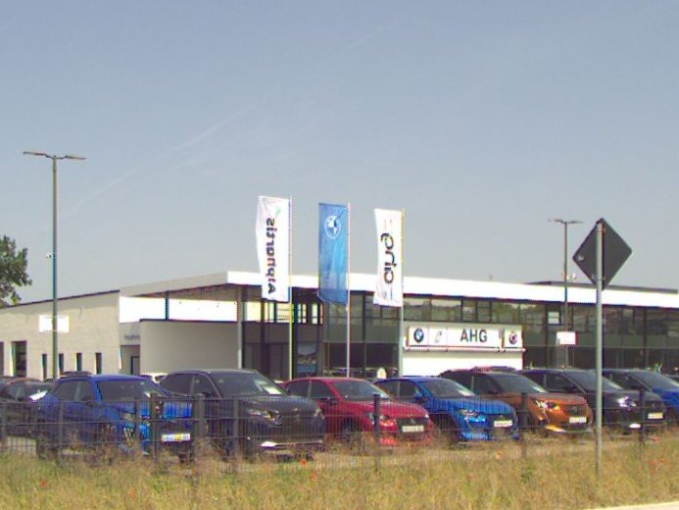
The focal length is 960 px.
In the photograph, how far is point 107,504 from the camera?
27.3 ft

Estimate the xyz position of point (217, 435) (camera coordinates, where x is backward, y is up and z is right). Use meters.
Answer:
(-10.56, -1.92, -1.36)

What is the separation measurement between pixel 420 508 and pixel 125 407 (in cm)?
673

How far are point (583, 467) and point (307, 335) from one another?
50.7 m

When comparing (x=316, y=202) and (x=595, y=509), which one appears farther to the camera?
(x=316, y=202)

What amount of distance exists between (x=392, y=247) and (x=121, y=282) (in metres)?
21.4

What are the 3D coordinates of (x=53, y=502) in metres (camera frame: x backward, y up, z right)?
(-8.03, -2.07, -2.49)

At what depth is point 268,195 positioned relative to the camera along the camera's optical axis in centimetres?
3580

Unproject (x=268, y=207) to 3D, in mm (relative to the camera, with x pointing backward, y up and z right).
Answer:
(-35791, 1664, -2682)

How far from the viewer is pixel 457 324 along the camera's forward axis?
58398 mm

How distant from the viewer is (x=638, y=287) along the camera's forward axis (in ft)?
230

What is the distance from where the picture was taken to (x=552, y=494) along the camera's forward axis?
10.6 m

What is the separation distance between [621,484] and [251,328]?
158 ft

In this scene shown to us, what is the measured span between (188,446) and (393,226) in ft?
98.6

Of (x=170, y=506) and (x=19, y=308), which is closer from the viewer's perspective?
(x=170, y=506)

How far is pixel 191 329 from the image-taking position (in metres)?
56.1

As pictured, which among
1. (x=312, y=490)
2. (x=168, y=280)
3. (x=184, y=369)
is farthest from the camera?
(x=184, y=369)

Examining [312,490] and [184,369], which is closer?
[312,490]

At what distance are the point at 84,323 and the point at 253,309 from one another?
11440mm

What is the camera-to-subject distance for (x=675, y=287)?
240 feet

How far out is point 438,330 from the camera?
188 ft

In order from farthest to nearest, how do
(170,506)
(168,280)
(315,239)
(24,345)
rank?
1. (24,345)
2. (168,280)
3. (315,239)
4. (170,506)

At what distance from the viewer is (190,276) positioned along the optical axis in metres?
49.1
